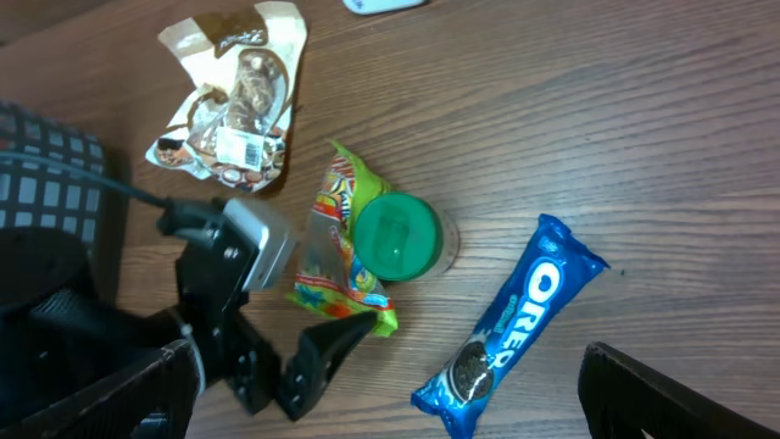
Query: At what distance from the camera does the printed barcode appear? Answer in a sentence.
Result: That's 422 millimeters.
Query: How far must you still advance to be level with the blue cookie packet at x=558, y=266? Tell me briefly.
Result: 178 millimeters or so.
Query: The blue cookie packet, relative to the gripper: left side or right side? Tell me briefly.
Result: Going by the photo, right.
Query: Left of the end effector or right of it, where's the printed barcode? Answer in a sentence.
Result: For the printed barcode, it's left.
